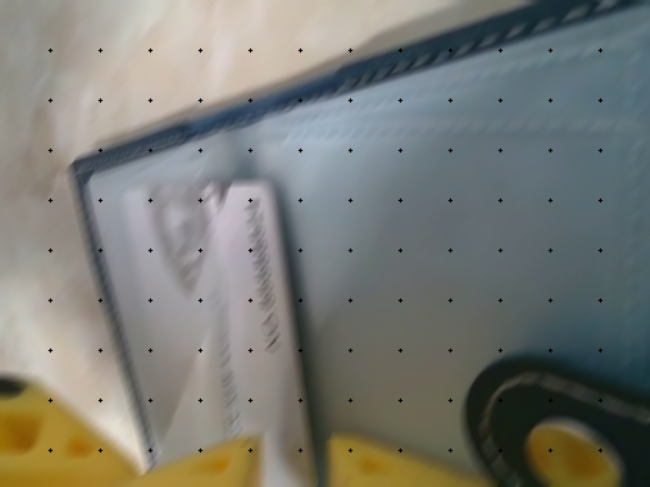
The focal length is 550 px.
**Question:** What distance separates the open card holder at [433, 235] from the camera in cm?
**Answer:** 7.5

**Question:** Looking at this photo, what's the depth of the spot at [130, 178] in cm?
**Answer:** 13.6

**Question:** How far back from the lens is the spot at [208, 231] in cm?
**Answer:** 10.7

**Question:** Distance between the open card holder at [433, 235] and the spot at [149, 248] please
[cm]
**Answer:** 8.0

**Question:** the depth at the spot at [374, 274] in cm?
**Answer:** 8.3

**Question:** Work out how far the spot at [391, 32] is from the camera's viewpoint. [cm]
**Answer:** 7.7

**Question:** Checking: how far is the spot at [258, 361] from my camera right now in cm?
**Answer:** 10.3

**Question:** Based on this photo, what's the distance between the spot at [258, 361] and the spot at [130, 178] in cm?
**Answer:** 6.2

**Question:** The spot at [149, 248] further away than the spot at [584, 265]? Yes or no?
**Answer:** Yes

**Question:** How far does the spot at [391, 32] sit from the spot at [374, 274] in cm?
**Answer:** 3.4

